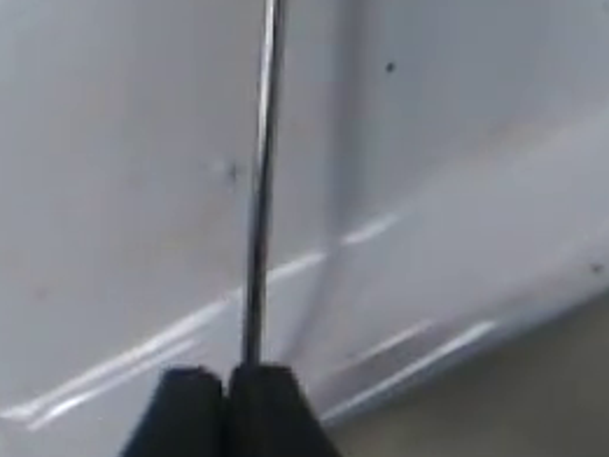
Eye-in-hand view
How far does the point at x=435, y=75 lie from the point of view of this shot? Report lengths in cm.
13.5

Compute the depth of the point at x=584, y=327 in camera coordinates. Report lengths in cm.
14.0

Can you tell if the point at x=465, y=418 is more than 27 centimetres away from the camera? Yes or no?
no

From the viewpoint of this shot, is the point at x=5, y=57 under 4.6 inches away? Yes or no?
no

